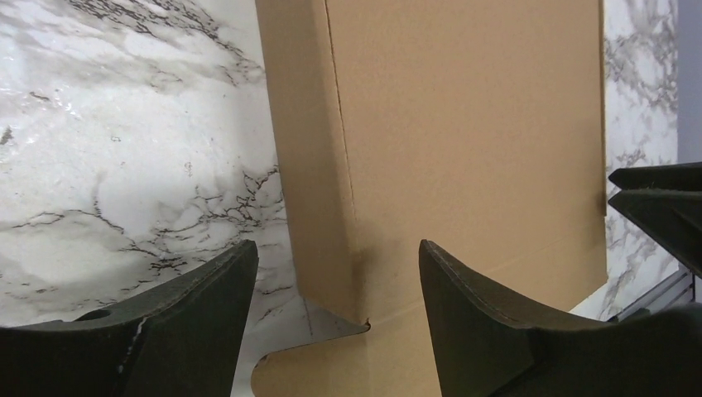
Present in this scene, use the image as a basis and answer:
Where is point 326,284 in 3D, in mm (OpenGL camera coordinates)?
(-14, -40, -176)

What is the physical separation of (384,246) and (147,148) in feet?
0.381

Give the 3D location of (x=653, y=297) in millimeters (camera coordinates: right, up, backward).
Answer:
(463, -147, -549)

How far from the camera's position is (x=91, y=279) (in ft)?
0.495

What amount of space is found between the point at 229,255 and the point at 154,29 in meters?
0.116

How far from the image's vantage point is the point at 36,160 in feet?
0.459

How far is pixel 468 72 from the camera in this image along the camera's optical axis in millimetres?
190

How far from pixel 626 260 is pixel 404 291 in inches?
18.60

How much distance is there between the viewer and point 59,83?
5.65 inches

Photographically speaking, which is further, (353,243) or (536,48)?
(536,48)

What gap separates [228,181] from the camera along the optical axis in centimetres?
18.2

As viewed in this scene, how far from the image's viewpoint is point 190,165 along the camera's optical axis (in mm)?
172

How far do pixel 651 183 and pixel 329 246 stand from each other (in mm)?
310

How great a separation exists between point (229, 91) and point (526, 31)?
18.0 cm

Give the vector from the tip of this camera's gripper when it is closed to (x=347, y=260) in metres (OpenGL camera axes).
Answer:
(0.004, -0.007, -0.007)

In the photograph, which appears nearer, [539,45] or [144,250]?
[144,250]

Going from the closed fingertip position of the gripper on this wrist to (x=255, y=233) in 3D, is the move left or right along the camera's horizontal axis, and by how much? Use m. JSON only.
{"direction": "left", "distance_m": 0.045}

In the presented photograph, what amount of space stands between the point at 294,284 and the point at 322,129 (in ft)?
0.316

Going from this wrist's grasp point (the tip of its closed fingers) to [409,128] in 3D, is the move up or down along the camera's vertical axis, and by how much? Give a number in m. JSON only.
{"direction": "up", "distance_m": 0.053}

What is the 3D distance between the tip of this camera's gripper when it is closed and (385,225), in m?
0.026

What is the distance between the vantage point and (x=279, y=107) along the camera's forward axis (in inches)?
7.24

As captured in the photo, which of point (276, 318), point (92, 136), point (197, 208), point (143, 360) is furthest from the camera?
point (276, 318)

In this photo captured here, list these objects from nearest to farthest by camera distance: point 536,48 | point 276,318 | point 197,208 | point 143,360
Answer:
point 143,360 → point 197,208 → point 276,318 → point 536,48

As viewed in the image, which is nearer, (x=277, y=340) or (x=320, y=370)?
(x=320, y=370)

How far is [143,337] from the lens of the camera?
66 millimetres

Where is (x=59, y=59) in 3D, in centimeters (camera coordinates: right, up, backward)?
(-11.9, 5.8, -14.3)

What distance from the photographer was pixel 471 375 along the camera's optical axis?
0.273 feet
